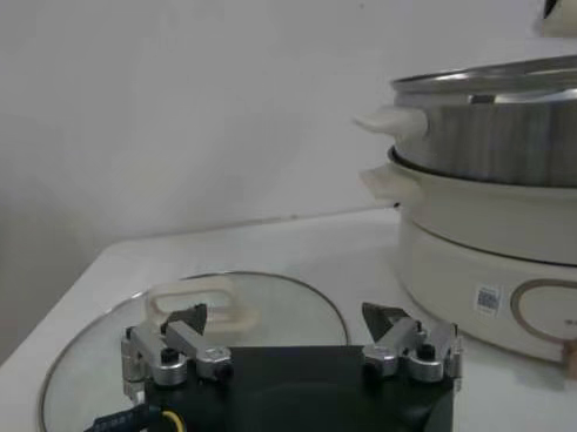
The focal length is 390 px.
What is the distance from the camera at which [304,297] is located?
0.43 meters

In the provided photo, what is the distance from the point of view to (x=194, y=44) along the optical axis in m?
0.58

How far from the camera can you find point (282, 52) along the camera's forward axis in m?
0.59

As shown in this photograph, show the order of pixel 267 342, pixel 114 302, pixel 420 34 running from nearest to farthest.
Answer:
pixel 267 342, pixel 114 302, pixel 420 34

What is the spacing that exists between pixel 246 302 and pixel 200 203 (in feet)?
0.90

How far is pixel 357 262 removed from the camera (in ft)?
1.65

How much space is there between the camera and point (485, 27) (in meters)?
0.61

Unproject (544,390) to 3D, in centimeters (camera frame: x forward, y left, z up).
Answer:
(28.8, -18.6, -12.7)

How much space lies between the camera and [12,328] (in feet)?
2.31

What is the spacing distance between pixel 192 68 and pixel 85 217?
31.3cm

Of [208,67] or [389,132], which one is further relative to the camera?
[208,67]

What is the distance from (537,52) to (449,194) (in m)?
0.48

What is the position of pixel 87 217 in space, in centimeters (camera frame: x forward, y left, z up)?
(64.8, 34.9, -0.3)

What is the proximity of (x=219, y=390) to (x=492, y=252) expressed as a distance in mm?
250

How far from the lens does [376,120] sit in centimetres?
33.5

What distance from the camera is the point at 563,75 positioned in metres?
0.24

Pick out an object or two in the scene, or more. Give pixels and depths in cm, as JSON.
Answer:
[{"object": "cover", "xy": [286, 315], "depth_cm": 40.7}]

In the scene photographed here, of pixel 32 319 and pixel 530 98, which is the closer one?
pixel 530 98
